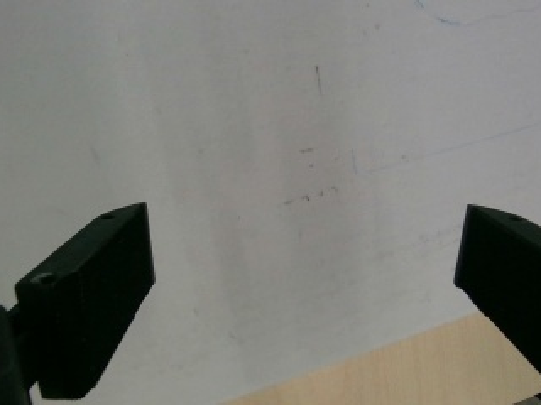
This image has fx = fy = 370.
If I'm looking through this camera, how far away is the surface at (218, 213) (mm)?
Depth: 206 millimeters.

Estimate the true distance between the surface at (66, 75) and the surface at (475, 129). (in mm)
~236 millimeters

Tell me the distance between the camera and the surface at (308, 375). (in mm)
About 242 millimeters.

Can you estimate how far the surface at (381, 183) is from the surface at (166, 343) (mm)?
The distance is about 160 millimeters.

Along the viewing direction, how far away is the surface at (166, 343) (mm)?
Roughly 215 millimeters.

How much depth separates the surface at (66, 75) from the surface at (475, 129) (mm)?
By about 57 millimeters.

